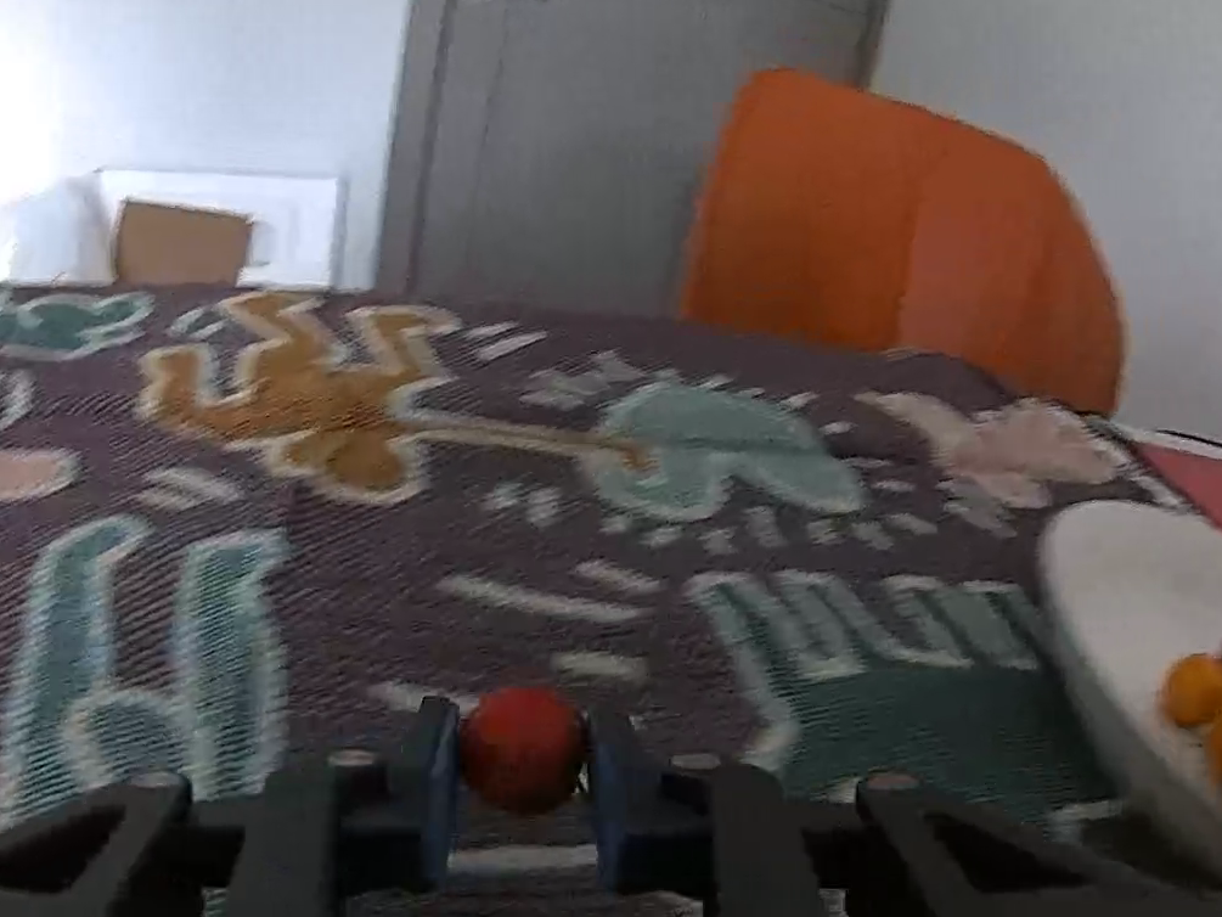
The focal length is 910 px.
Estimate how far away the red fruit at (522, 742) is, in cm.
13.6
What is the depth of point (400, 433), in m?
0.317
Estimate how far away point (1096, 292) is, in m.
0.716
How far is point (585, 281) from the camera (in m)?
1.675
